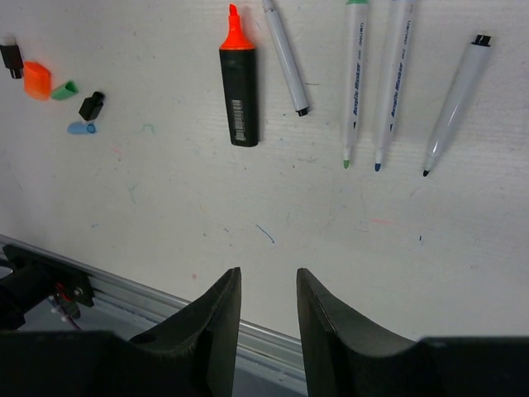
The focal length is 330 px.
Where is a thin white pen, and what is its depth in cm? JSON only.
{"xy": [399, 18], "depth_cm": 18.7}
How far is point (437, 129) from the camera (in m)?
0.210
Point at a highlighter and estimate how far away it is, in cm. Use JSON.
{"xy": [237, 50], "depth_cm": 22.4}
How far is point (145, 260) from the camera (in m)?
0.420
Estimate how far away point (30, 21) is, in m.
0.311
